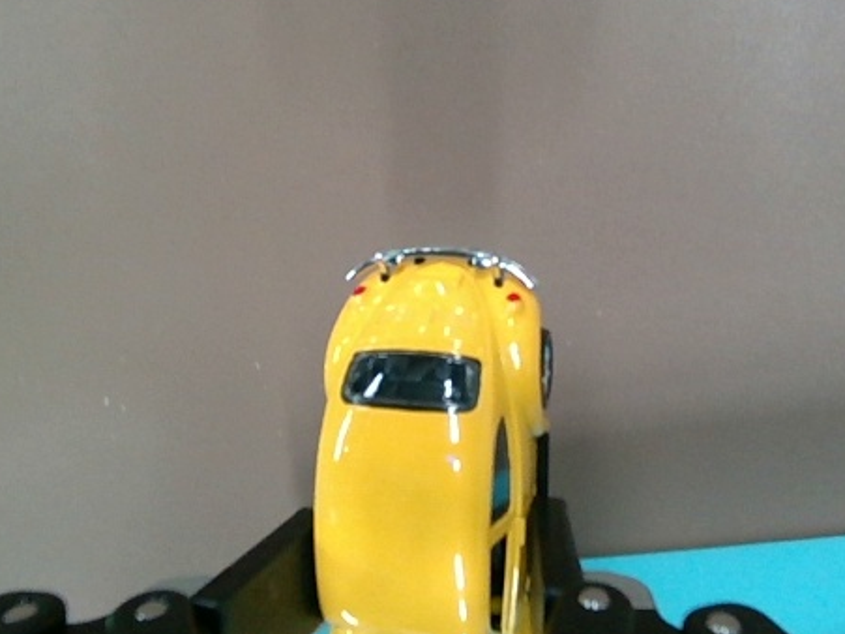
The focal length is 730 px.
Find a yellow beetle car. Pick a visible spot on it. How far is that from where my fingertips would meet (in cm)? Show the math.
Where the fingertips would meet: at (430, 539), depth ≈ 16.4 cm
Yellow beetle car: at (439, 364), depth ≈ 13.8 cm
Forward = object depth - fingertip depth = 13.8 - 16.4 = -2.6 cm
Right of the fingertips ≈ 0.3 cm
Down from the fingertips ≈ -4.3 cm
Distance = √(forward² + right² + down²) = √((-2.6)² + 0.3² + (-4.3)²) = 5.0 cm
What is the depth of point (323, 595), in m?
0.140
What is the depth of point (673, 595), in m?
0.290
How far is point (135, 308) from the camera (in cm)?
38.7
